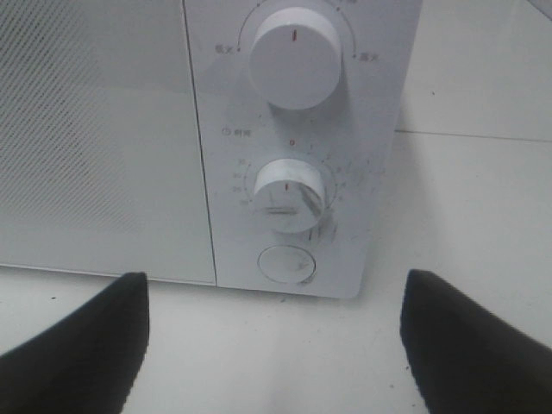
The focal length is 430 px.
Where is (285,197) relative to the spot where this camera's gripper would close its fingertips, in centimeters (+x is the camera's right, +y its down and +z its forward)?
(0.4, -2.8, 8.9)

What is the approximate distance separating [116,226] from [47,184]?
0.147ft

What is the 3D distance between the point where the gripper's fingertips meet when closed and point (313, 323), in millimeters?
179

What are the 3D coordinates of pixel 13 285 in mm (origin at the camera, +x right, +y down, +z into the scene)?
(-184, 66, 305)

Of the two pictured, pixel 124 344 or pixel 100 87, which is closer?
pixel 124 344

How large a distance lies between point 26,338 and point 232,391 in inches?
5.35

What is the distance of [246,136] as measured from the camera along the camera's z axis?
210mm

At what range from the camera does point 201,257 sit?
0.27m

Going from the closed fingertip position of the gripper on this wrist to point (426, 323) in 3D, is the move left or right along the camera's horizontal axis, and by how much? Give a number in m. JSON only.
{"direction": "right", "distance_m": 0.036}

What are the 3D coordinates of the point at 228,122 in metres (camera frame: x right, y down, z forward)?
(-0.022, -0.032, 0.206)

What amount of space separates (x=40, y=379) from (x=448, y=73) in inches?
24.91

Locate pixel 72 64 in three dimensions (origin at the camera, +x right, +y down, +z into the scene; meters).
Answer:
(-0.092, -0.057, 0.198)

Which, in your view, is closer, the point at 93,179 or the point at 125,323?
the point at 125,323

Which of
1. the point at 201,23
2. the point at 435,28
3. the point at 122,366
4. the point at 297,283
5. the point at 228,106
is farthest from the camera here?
the point at 435,28

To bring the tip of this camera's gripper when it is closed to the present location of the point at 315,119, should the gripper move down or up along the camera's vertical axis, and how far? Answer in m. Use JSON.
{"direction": "up", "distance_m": 0.064}

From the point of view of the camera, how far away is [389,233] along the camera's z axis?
35.8cm

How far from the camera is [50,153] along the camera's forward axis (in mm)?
232

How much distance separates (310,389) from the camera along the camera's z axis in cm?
25.4

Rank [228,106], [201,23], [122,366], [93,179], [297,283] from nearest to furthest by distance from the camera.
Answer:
[122,366] < [201,23] < [228,106] < [93,179] < [297,283]

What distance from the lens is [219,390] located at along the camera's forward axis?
0.829 feet

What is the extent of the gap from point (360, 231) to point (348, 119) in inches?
2.87

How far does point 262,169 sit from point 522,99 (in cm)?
47.1

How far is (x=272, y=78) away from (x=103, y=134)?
0.10 meters

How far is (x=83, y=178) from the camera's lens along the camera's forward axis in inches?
9.47

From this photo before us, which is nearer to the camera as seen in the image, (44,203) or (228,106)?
(228,106)

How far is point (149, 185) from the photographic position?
23.8cm

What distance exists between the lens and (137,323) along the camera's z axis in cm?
10.9
